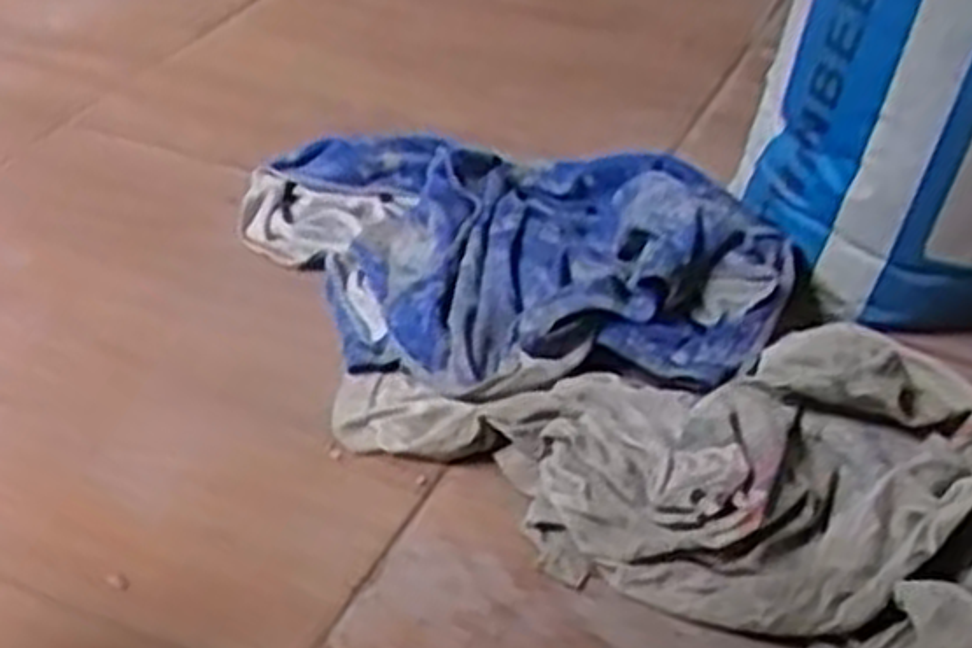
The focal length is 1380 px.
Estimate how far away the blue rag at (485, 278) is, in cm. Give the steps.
Edges: (240, 233), (797, 275)
True span ≈ 32.3 cm
Span in pixels = √((797 − 240)² + (275 − 233)²) = 559 px
Depth = focal length × true span / span in pixels = 1380 × 32.3 / 559 = 79.7 cm
